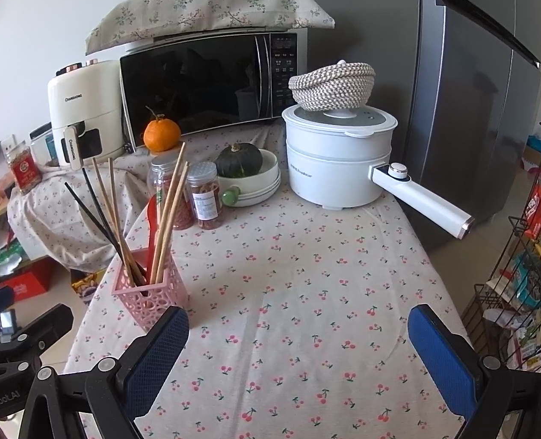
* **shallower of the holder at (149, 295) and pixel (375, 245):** the holder at (149, 295)
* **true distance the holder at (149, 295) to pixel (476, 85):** 811mm
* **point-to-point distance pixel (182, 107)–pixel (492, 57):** 836mm
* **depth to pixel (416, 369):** 249mm
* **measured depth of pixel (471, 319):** 424mm
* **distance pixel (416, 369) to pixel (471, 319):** 319mm
